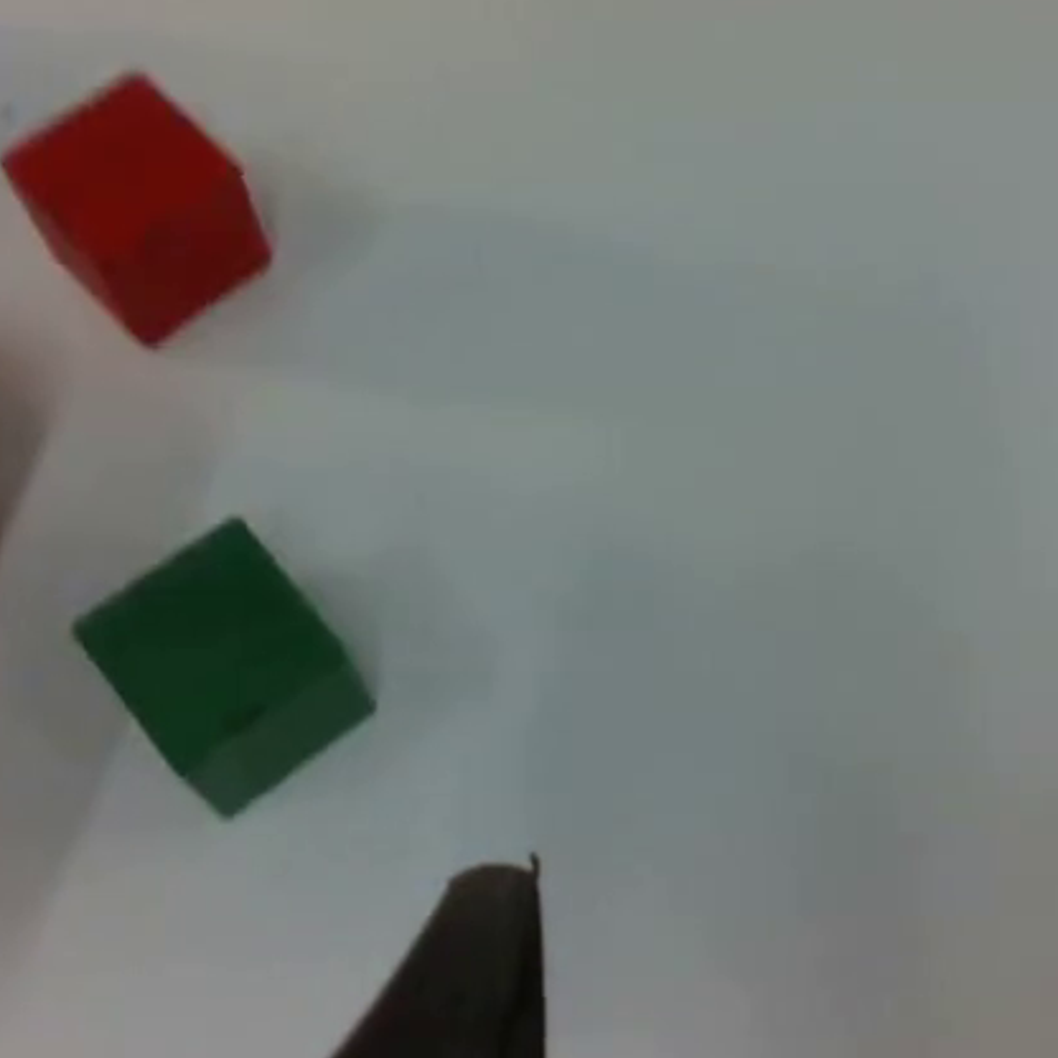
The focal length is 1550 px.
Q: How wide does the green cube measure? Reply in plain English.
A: 1.9 inches or so.
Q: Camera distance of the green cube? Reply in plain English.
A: Maybe 14.5 inches.
